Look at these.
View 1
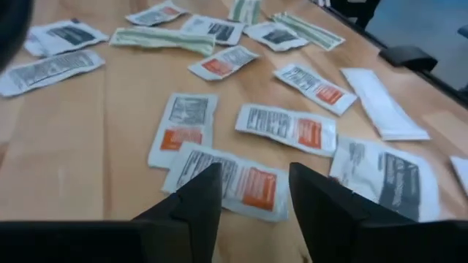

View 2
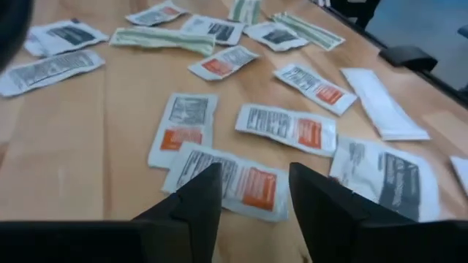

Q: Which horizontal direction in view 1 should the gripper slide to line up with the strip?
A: Left.
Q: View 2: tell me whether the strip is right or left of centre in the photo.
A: Left.
